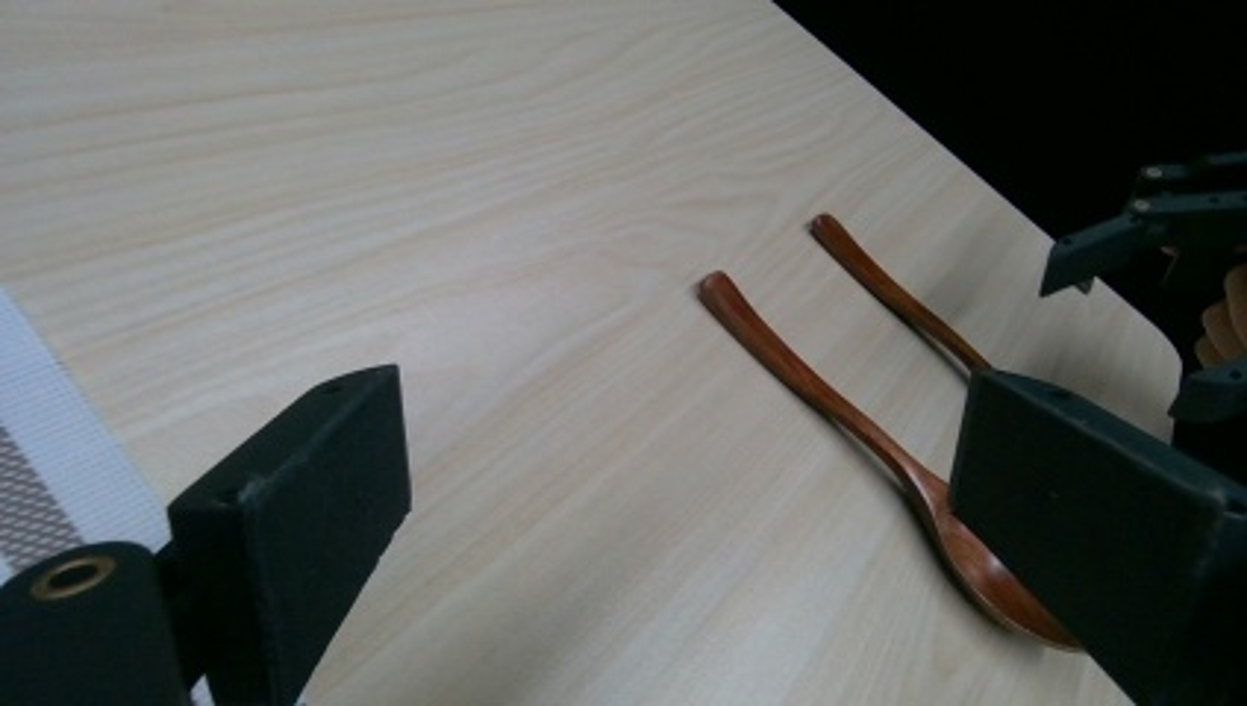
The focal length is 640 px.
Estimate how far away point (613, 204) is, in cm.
27.1
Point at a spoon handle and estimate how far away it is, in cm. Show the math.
Pixel: (924, 486)
Edges: (704, 282), (934, 501)
Apparent size = √((934 - 704)² + (501 - 282)²) = 318 px
True size ≈ 11.6 cm
Distance = focal length × true size / apparent size = 640 × 11.6 / 318 = 23.3 cm
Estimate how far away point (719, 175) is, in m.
0.317
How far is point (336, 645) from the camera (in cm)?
14.2
